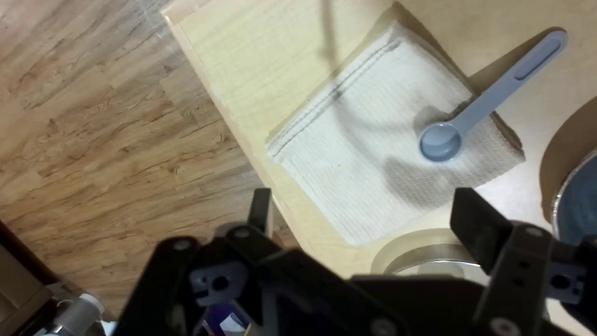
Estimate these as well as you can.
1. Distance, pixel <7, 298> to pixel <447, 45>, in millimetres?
Approx. 3593 mm
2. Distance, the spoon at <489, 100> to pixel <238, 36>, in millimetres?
Approx. 261 mm
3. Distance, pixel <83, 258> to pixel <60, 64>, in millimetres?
Approx. 1603 mm
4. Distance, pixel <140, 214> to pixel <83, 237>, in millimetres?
Approx. 717 mm
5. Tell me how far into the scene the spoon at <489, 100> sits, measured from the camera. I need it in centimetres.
Approx. 31.0 cm
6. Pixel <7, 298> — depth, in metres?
Approx. 2.696 m
